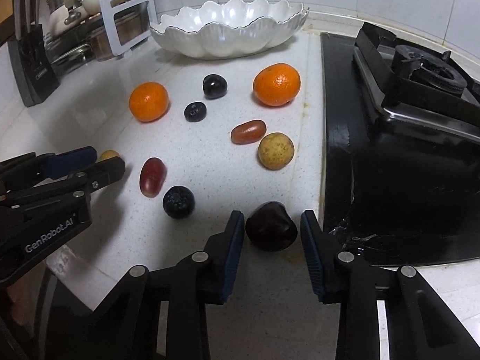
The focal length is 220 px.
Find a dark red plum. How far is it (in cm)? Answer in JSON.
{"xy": [270, 227], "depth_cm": 10.6}
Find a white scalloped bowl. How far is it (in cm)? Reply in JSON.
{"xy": [227, 40], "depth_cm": 24.4}
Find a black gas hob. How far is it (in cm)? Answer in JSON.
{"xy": [425, 134], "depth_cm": 18.5}
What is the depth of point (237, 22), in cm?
40.2
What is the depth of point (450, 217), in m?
0.122
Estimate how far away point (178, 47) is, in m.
0.252
